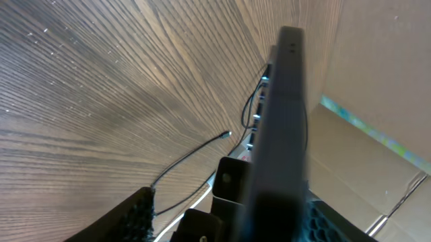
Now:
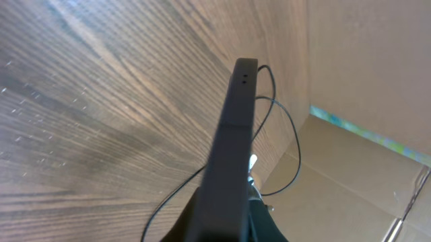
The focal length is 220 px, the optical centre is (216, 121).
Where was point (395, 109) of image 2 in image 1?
[409, 112]
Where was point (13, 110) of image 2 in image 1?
[52, 53]
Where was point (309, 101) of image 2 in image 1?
[322, 91]
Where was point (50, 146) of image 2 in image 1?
[80, 95]
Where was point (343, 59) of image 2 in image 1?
[369, 53]
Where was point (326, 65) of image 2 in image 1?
[350, 56]
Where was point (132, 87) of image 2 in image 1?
[164, 47]
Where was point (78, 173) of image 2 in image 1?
[100, 126]
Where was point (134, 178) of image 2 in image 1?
[149, 139]
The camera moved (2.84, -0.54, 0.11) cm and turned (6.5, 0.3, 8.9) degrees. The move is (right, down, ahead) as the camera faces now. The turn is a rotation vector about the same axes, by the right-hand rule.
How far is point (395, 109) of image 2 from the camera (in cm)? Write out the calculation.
In image 1: (409, 112)
Lens distortion: small
With the camera's turn undone = (409, 112) rotated by (-6.5, -0.3, -8.9) degrees = (404, 107)
Disparity in x = 404 - 395 = 9 px, too small to triangulate
Depth ≈ 63.5 cm
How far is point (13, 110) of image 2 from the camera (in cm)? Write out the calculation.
In image 1: (52, 53)
Lens distortion: small
With the camera's turn undone = (52, 53) rotated by (-6.5, -0.3, -8.9) degrees = (47, 105)
Disparity in x = 47 - 13 = 34 px
Pixels from centre = 47 - 216 = -169 px
Depth = (focal length × move right - pixels from centre × move ahead) / disparity = (220 × 2.84 - (-169) × 0.11) / 34 = (624.8 - (-18.59)) / 34 = 643.39 / 34 = 18.9 cm
